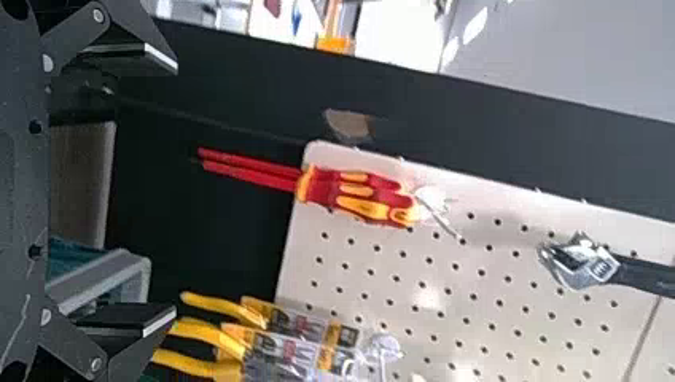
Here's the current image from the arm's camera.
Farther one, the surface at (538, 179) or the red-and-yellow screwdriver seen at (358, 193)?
The surface at (538, 179)
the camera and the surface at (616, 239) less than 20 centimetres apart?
No
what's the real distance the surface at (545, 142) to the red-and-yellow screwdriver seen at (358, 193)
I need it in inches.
9.8 inches
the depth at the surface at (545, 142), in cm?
39.1 centimetres
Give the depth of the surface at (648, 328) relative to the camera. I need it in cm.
36.8 centimetres
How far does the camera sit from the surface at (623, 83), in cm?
236.6 centimetres
